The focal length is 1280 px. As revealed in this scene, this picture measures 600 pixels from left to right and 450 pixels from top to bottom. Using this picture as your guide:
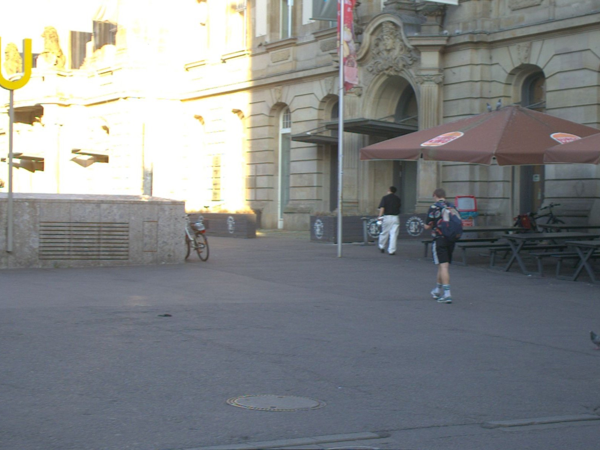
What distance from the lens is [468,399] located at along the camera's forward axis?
414 inches

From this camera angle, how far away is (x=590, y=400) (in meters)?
10.7

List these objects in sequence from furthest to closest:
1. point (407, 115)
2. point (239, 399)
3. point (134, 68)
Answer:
point (134, 68) > point (407, 115) > point (239, 399)

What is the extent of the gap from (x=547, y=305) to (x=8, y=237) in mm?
10925

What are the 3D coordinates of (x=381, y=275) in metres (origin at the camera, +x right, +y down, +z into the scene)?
(1.52, 0.95, 24.04)

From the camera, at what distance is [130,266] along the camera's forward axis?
25629mm

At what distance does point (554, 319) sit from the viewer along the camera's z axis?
698 inches

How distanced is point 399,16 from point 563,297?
19149mm

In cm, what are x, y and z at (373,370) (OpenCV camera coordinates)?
(69, 135, 1201)

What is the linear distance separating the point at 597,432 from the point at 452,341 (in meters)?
5.18

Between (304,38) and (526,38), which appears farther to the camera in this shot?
(304,38)

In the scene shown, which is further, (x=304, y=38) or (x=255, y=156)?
(x=255, y=156)

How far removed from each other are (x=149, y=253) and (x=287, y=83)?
21.9 m

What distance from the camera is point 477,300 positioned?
65.3 feet

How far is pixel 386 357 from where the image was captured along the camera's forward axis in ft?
42.6

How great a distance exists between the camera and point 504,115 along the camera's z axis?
94.5 feet

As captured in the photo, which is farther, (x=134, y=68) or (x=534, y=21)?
(x=134, y=68)

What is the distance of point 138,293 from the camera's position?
1935 cm

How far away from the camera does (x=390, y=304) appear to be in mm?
18878

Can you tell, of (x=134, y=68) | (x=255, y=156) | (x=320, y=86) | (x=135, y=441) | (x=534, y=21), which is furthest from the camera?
(x=134, y=68)

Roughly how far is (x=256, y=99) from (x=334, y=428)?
4131 cm

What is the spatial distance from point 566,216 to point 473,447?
24.2m

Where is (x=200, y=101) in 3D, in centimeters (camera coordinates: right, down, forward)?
(-427, -523, 5491)
